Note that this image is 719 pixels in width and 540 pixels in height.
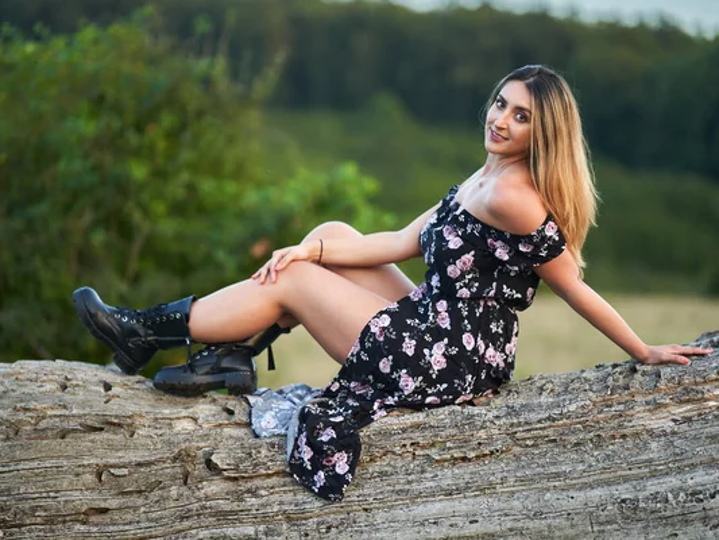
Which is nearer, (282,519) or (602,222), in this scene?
(282,519)

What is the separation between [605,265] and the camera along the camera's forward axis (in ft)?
58.0

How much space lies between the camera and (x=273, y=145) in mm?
12299

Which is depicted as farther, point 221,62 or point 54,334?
point 221,62

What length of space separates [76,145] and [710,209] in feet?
40.0

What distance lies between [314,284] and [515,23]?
53.6 ft

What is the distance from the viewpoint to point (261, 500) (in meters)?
3.26

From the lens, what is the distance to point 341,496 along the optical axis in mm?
3223

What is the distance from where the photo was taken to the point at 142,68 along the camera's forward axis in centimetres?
834

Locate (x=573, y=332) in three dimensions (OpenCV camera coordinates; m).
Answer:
(3.46, 1.01, 15.27)

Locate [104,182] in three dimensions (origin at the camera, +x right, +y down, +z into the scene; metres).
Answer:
(-2.06, -0.70, 7.65)

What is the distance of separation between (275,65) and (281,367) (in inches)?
115

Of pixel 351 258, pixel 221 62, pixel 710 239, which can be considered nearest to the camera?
pixel 351 258

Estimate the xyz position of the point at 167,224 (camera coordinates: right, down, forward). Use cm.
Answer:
(-159, -38, 789)

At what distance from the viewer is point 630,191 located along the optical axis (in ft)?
55.1

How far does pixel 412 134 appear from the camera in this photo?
18.8 meters

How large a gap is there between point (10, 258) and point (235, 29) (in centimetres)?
1026

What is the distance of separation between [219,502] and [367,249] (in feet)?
3.83

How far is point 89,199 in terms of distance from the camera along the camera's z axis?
754 cm

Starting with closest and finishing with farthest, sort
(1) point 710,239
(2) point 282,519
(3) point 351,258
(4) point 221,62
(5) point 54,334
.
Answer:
1. (2) point 282,519
2. (3) point 351,258
3. (5) point 54,334
4. (4) point 221,62
5. (1) point 710,239

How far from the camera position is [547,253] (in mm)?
3342

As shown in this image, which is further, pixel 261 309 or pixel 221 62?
pixel 221 62

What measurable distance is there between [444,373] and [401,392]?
0.56 feet
